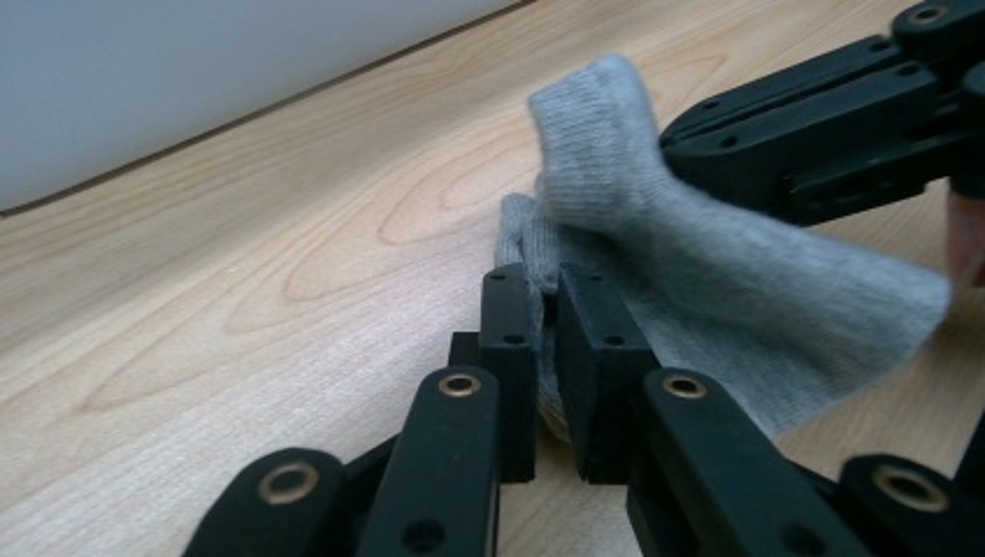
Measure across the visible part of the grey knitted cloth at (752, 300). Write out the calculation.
Actual span ≈ 6.3 cm
Edges: (544, 157), (869, 381)
Span in the image = √((869 - 544)² + (381 - 157)²) = 395 px
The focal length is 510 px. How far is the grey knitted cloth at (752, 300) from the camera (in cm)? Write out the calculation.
Depth = focal length · actual span / span in the image = 510 · 6.3 / 395 = 8.1 cm
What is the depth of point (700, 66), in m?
0.211
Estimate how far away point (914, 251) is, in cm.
16.0
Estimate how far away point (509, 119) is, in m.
0.177
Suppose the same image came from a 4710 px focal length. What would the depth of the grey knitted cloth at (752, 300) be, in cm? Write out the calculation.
Depth = focal length · actual span / span in the image = 4710 · 6.3 / 395 = 75.1 cm
